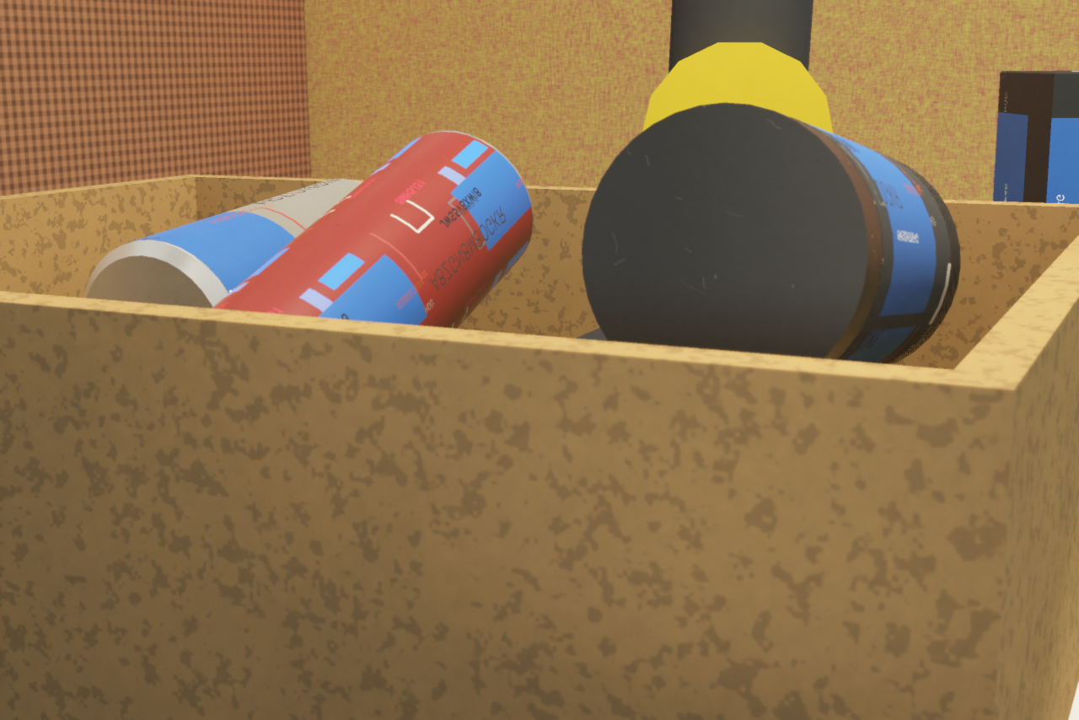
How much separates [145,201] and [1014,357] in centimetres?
44.9

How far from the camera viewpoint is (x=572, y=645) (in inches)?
10.26

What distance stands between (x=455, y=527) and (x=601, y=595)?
0.101 ft

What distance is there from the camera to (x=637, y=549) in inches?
9.89

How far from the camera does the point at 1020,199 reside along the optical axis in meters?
0.772

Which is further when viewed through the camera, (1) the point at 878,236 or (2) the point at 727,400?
(1) the point at 878,236

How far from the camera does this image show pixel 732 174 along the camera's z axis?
0.318m

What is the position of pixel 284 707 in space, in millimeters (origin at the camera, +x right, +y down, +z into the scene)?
(-52, 71, 293)

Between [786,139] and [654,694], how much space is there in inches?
4.97

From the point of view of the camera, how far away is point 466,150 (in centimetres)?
45.6

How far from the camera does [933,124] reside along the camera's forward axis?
353.4 centimetres

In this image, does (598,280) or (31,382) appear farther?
(598,280)

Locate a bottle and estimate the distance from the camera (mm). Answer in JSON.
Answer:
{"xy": [766, 241], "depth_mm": 316}

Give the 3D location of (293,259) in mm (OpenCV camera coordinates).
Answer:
(-67, -28, 395)

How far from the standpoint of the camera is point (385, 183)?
17.10 inches

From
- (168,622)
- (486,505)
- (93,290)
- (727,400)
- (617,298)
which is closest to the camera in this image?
(727,400)

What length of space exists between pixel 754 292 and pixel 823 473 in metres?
0.090

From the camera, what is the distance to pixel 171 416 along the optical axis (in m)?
0.292
